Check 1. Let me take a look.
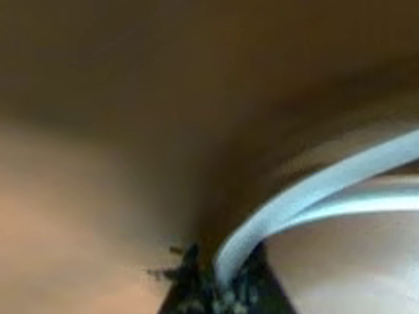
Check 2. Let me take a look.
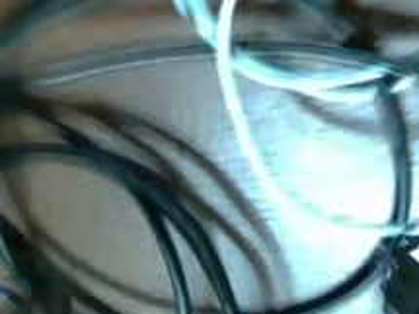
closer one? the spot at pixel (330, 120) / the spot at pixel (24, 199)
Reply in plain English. Depth-wise, of the spot at pixel (330, 120) and the spot at pixel (24, 199), the nearer is the spot at pixel (330, 120).
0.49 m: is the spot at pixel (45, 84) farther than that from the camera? no
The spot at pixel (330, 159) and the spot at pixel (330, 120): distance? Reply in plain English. Taking depth into account, the spot at pixel (330, 159) and the spot at pixel (330, 120) are 0.013 m apart.
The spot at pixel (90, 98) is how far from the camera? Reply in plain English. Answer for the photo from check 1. The spot at pixel (90, 98) has a depth from the camera of 0.086 m.
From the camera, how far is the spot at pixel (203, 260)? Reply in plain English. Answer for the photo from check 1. The spot at pixel (203, 260) is at a depth of 0.096 m.
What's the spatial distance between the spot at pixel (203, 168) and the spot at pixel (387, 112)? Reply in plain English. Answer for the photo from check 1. The vector from the spot at pixel (203, 168) to the spot at pixel (387, 112) has a length of 0.026 m.
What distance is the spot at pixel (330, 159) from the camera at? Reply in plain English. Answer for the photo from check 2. The scene depth at the spot at pixel (330, 159) is 0.195 m.
